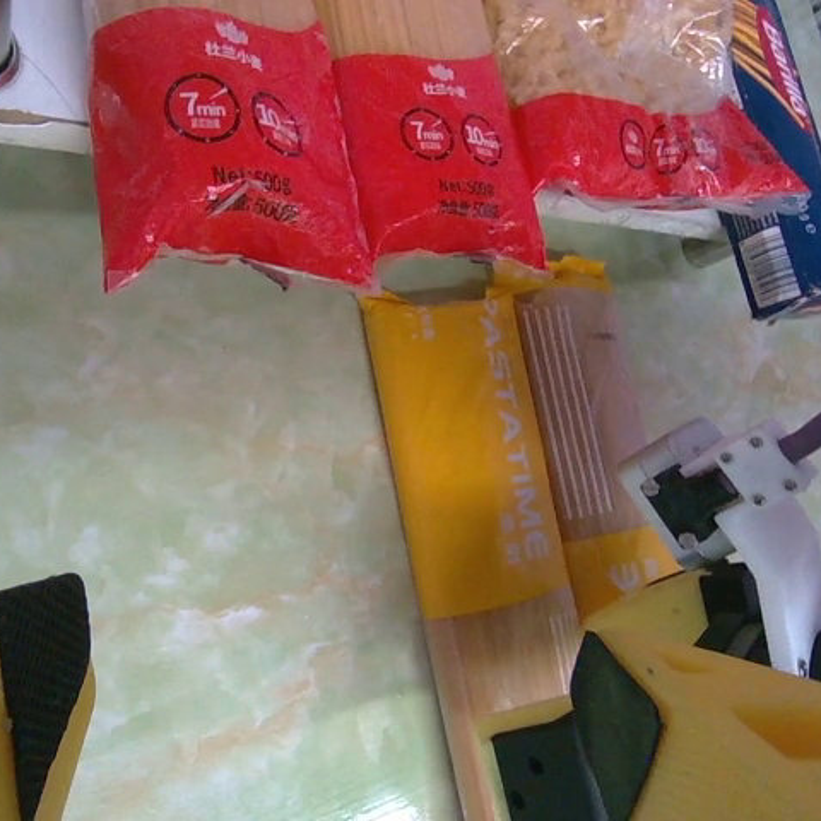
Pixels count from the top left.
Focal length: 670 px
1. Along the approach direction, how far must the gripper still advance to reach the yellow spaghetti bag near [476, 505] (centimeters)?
16.6
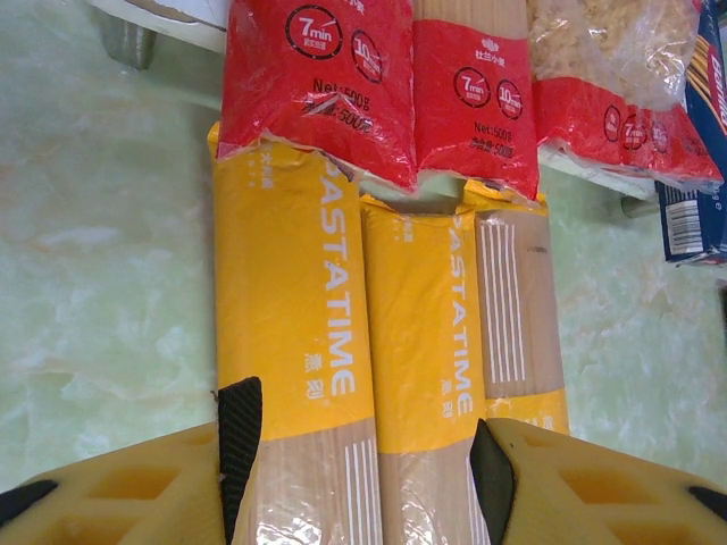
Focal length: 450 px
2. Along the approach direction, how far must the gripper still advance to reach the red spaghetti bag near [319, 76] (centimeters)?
10.2
